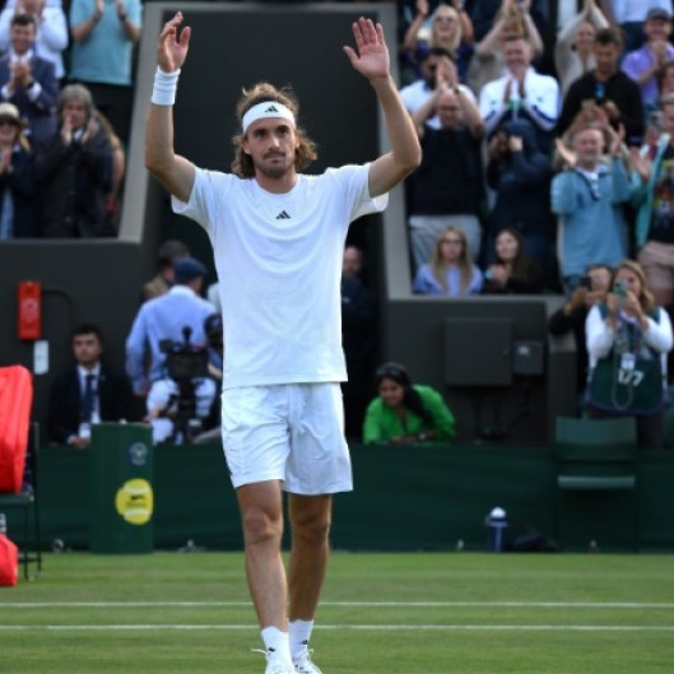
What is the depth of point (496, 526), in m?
17.78
